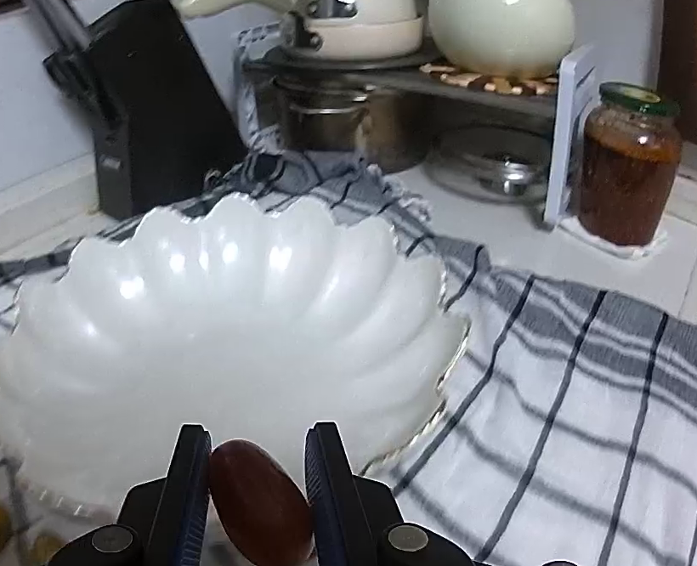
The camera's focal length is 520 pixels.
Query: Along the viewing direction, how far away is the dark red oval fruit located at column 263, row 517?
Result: It's roughly 10.0 centimetres from the lens.
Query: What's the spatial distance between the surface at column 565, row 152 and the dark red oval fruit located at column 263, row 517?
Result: Approximately 43.3 centimetres.
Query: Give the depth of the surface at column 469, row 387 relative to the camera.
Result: Its depth is about 33.2 centimetres.
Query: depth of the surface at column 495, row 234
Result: Maybe 50.4 centimetres.
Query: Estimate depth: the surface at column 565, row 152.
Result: Approximately 43.8 centimetres.
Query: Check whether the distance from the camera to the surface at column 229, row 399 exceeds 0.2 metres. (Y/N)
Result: Y
